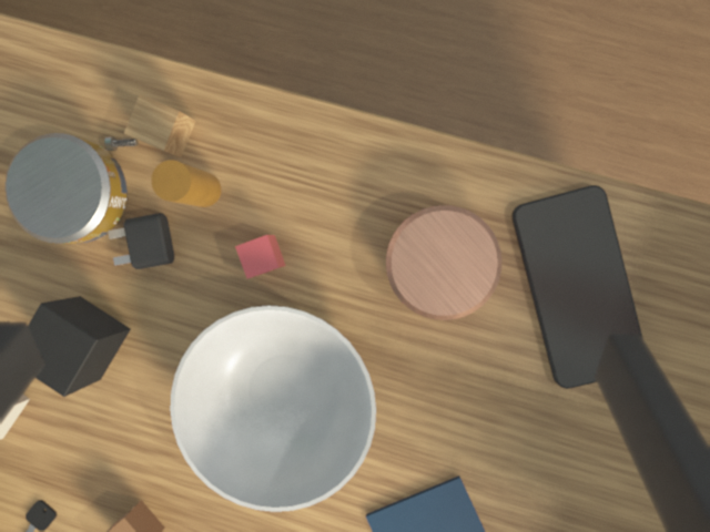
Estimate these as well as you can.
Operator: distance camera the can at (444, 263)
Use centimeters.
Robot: About 38.8 centimeters
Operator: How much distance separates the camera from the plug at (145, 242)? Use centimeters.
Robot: About 42.1 centimeters
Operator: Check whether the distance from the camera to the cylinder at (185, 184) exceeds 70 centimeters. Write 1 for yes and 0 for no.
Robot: 0
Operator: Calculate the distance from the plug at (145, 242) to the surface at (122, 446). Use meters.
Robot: About 0.177 meters
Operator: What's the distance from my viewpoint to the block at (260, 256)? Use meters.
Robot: About 0.406 meters
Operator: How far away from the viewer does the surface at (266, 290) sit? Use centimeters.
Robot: About 43.4 centimeters
